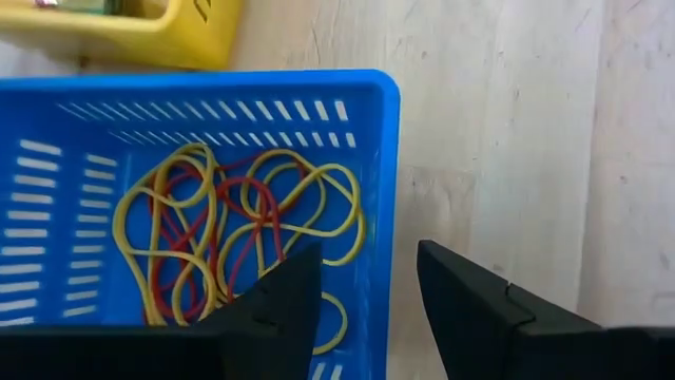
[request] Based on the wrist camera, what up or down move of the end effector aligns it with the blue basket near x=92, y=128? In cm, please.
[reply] up 3
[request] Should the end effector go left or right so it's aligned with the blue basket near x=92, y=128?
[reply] left
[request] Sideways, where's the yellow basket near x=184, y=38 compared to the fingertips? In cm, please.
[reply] left 7
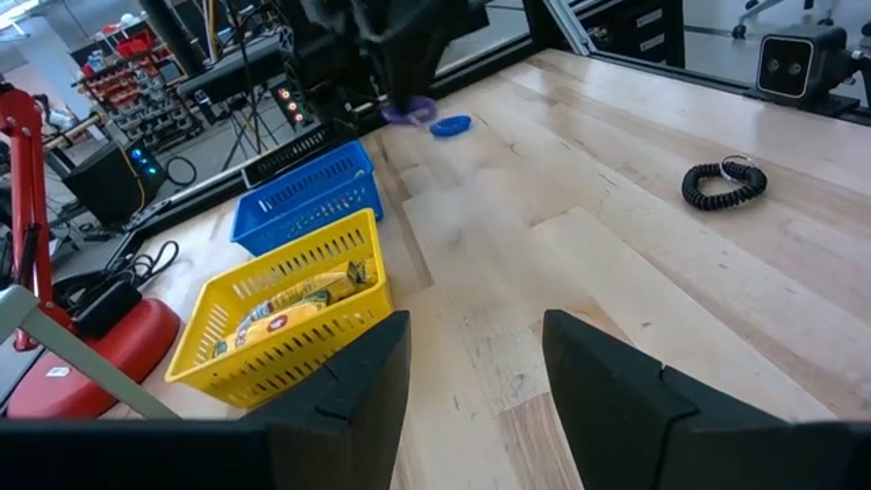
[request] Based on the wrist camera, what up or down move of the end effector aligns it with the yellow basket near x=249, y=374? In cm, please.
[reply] down 12
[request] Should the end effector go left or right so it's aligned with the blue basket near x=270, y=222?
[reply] left
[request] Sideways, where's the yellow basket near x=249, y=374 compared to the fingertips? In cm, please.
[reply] left 13
